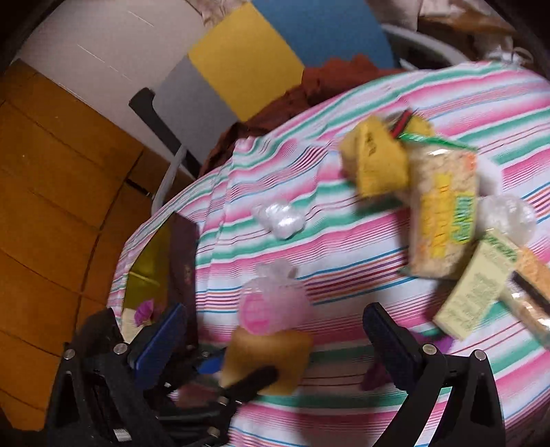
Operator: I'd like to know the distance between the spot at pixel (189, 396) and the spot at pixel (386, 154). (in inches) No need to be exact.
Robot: 14 inches
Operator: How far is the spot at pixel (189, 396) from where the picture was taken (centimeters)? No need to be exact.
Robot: 22 centimeters
